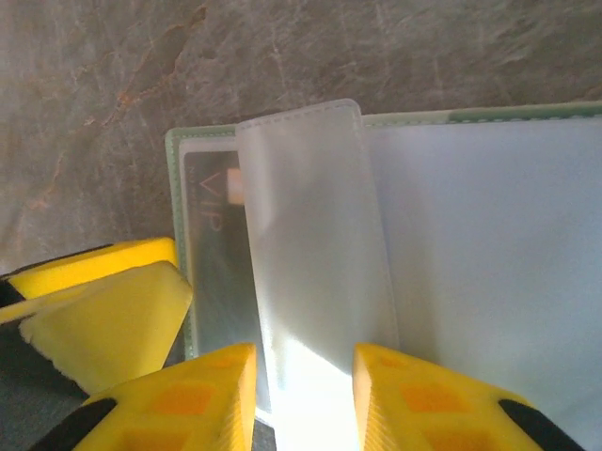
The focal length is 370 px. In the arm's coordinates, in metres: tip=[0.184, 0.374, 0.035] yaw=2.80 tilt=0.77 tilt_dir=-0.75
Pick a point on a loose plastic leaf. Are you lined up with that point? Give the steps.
Loose plastic leaf: pixel (310, 236)
Where the gripper would land, going straight down: (314, 355)
Error right in the image ≈ -0.002 m
Error up in the image ≈ 0.031 m
Image right, in the arm's axes = (cos(yaw), sin(yaw)) = (cos(2.80), sin(2.80)) = (-0.942, 0.335)
Image up, in the arm's axes = (-sin(yaw), cos(yaw)) = (-0.335, -0.942)
Move = error right × image right + error up × image up = -0.002 × (-0.942, 0.335) + 0.031 × (-0.335, -0.942) = (-0.009, -0.030) m
Goal = tip + move = (0.184, 0.374) + (-0.009, -0.030) = (0.175, 0.344) m
Length of the move = √((-0.009)² + (-0.030)²) = 0.031 m
Lined up (within 0.02 m)? 0.031 ≥ 0.02, so no
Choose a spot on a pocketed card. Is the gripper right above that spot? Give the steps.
Pocketed card: pixel (212, 255)
Where the gripper would land, going straight down: (314, 355)
Error right in the image ≈ -0.052 m
Error up in the image ≈ 0.017 m
Image right, in the arm's axes = (cos(yaw), sin(yaw)) = (cos(2.80), sin(2.80)) = (-0.942, 0.335)
Image up, in the arm's axes = (-sin(yaw), cos(yaw)) = (-0.335, -0.942)
Move = error right × image right + error up × image up = -0.052 × (-0.942, 0.335) + 0.017 × (-0.335, -0.942) = (0.043, -0.033) m
Goal = tip + move = (0.184, 0.374) + (0.043, -0.033) = (0.227, 0.341) m
Length of the move = √(0.043² + (-0.033)²) = 0.054 m
Lined up (within 0.02 m)? 0.054 ≥ 0.02, so no
